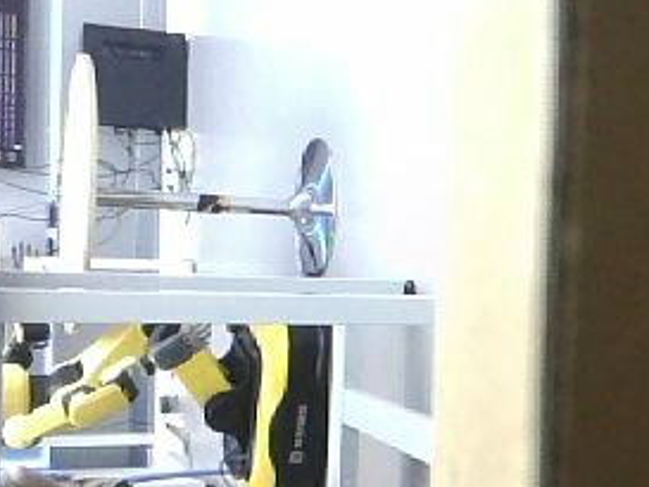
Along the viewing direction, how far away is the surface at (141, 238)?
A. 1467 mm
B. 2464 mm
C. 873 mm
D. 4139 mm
D. 4139 mm
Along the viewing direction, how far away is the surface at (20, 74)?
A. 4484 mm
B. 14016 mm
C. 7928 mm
A. 4484 mm
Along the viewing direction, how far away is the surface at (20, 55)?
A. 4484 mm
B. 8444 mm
A. 4484 mm
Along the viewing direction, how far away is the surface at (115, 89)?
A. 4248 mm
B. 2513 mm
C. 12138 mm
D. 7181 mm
A. 4248 mm
